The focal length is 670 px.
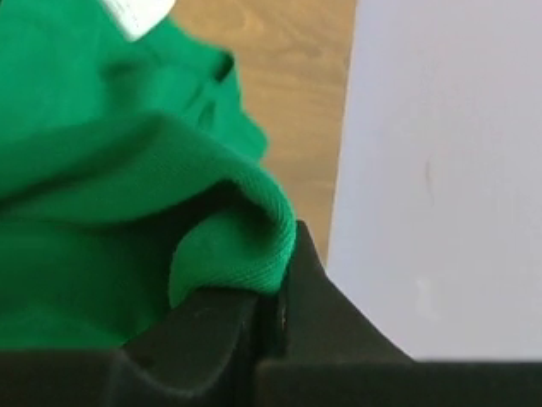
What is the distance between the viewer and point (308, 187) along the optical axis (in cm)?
54.9

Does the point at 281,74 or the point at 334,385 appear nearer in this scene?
the point at 334,385

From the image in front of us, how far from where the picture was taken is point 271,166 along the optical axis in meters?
0.477

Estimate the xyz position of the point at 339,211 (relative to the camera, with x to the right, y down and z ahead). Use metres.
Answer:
(0.067, 0.007, 0.647)

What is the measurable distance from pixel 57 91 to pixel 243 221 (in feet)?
0.557

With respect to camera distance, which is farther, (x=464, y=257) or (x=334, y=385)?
(x=464, y=257)

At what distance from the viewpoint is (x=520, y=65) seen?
584 millimetres

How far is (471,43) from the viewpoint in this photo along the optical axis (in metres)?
0.602

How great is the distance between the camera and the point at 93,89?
0.286 meters

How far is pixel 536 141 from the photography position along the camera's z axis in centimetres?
58.1

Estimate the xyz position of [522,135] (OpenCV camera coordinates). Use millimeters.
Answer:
(226, -61, 586)

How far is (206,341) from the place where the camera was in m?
0.084

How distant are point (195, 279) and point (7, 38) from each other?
0.562ft

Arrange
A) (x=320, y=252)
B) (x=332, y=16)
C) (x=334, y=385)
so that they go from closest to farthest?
(x=334, y=385)
(x=332, y=16)
(x=320, y=252)

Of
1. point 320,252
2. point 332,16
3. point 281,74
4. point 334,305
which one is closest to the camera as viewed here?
point 334,305

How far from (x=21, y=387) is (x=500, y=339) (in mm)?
614

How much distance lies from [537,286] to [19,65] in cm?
48.6

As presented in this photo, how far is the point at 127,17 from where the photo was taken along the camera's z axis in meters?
0.298

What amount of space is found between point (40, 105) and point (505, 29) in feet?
1.520

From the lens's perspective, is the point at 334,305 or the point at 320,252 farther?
the point at 320,252

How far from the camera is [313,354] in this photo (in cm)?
7.8

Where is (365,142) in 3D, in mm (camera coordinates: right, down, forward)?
(90, -58, 635)

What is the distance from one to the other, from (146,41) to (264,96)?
146 mm
